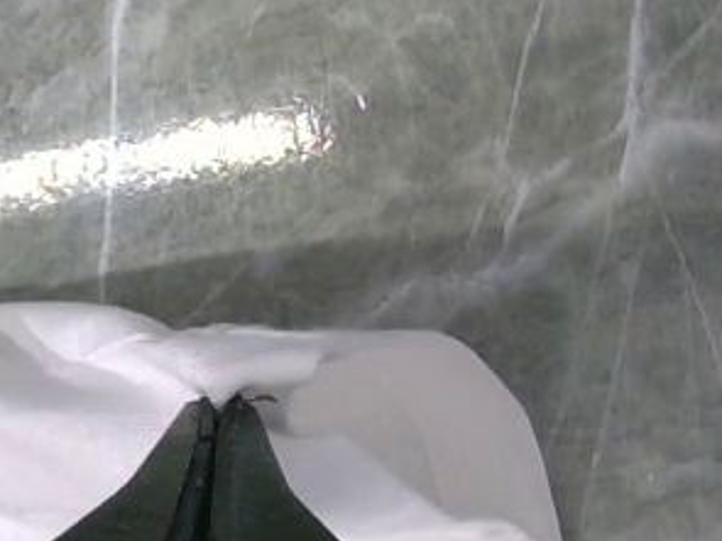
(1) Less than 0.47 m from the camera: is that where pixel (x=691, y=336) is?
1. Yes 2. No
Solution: 1.
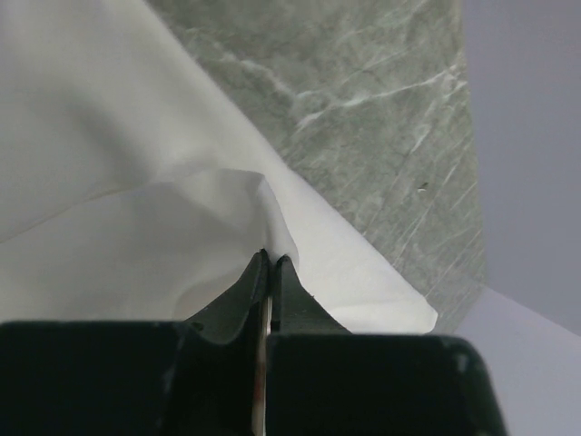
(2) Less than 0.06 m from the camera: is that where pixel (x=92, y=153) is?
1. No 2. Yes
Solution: 1.
